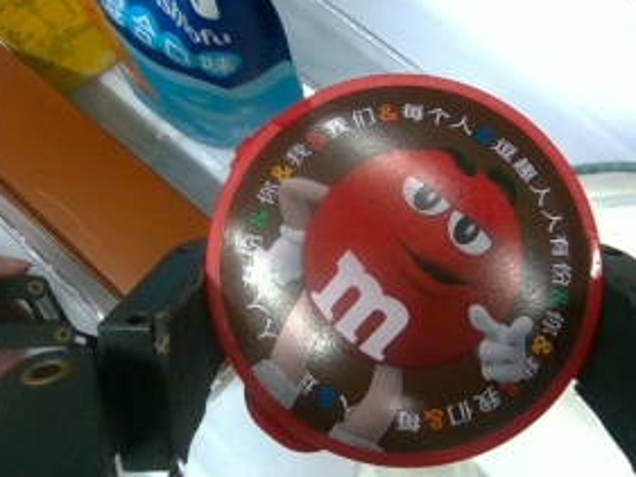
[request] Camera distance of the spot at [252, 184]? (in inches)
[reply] ~3.3 in
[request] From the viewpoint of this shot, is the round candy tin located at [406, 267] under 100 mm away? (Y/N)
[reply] Y
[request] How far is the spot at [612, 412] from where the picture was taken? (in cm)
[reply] ~7.6 cm
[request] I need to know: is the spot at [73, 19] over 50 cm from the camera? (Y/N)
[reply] N
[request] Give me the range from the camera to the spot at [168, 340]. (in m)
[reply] ~0.069 m
